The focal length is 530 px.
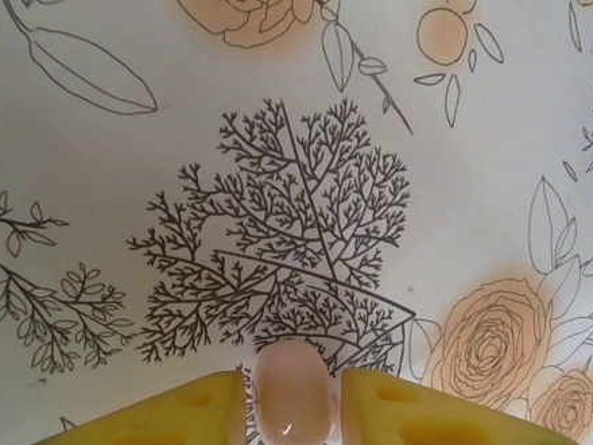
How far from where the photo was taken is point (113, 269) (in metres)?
0.087

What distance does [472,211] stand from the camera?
11.9 cm

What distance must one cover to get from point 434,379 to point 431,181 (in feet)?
0.159

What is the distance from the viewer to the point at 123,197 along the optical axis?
0.084 meters

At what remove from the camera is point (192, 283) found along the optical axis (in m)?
0.094

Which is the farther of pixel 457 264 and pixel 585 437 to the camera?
pixel 585 437

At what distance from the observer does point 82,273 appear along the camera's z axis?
85 millimetres

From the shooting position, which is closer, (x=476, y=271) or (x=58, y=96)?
(x=58, y=96)

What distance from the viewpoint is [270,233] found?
9.8 centimetres

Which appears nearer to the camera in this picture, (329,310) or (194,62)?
(194,62)

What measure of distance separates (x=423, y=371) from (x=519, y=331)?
0.100 feet

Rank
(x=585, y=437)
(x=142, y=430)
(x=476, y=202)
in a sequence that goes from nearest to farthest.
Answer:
1. (x=142, y=430)
2. (x=476, y=202)
3. (x=585, y=437)

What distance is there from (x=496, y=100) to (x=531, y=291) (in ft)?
0.168

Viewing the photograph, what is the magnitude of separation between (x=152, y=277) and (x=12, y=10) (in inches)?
1.81

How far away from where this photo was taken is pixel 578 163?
131mm

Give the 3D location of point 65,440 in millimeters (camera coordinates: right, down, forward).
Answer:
(-30, 28, 68)

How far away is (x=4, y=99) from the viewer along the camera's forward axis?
7.4 centimetres

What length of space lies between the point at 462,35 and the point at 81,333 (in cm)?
9.1

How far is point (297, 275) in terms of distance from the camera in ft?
0.337

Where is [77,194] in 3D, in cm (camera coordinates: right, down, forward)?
(-3.4, -0.4, 8.1)

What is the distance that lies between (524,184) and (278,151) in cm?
6.4

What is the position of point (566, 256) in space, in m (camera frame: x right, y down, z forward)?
(0.070, 0.009, 0.137)

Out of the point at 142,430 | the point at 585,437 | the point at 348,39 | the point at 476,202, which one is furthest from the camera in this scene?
the point at 585,437
